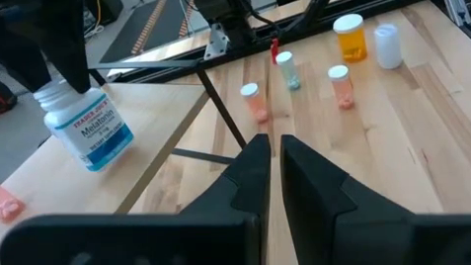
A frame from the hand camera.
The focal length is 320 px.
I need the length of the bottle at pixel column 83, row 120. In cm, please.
9 centimeters
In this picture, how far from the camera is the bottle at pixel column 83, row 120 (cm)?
27 centimeters
